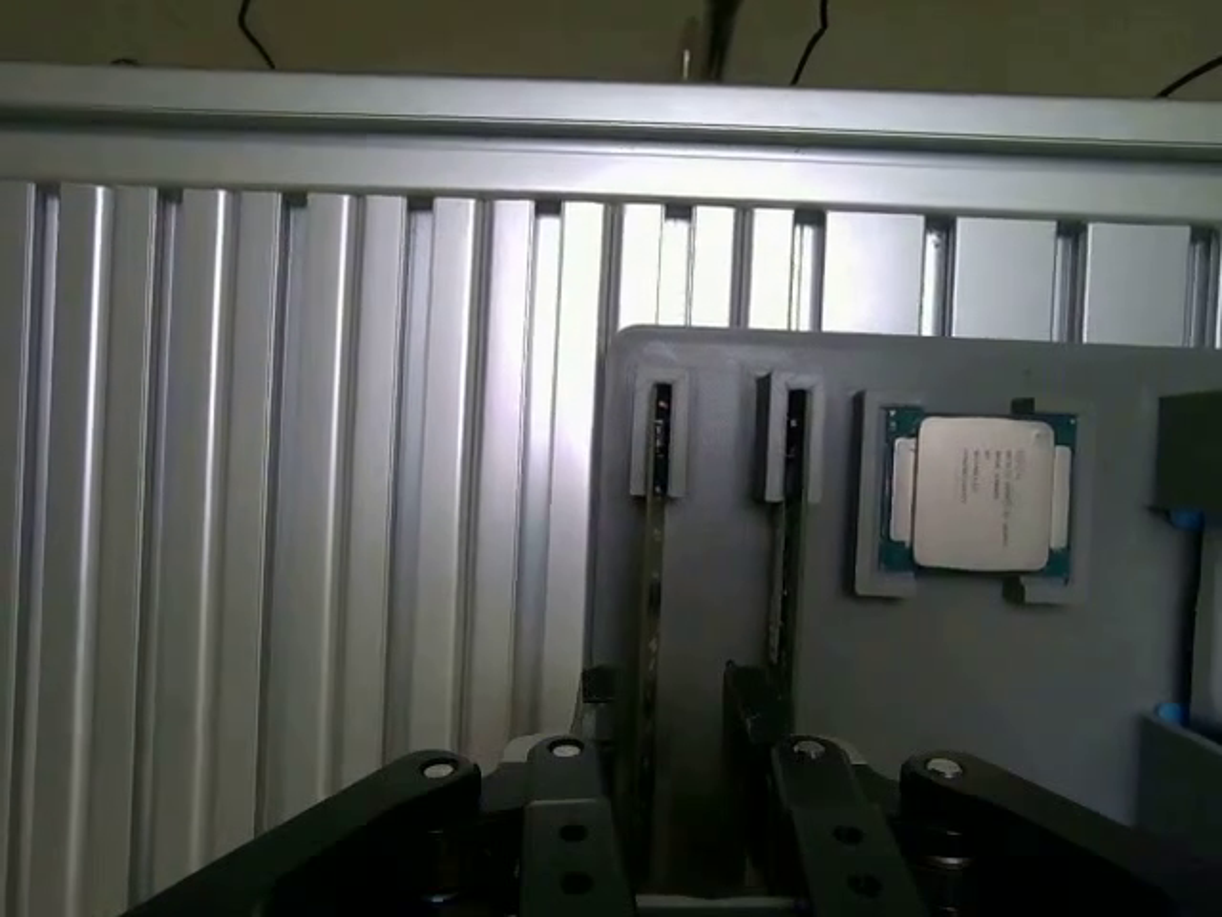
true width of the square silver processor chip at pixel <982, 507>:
4 centimetres.
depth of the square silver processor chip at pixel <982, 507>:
20 centimetres.
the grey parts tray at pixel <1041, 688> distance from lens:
22 centimetres.
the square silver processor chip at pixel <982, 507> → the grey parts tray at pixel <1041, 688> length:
6 centimetres.
